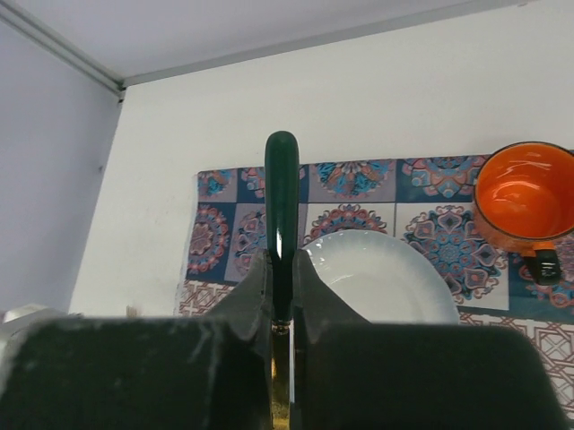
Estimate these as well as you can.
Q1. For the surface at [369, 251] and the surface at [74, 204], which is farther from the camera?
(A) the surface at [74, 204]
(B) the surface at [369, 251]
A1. (A)

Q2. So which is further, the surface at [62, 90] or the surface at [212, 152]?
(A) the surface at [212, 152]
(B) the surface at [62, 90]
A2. (B)

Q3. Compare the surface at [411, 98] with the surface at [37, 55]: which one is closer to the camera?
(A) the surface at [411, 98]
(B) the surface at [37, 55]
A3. (A)

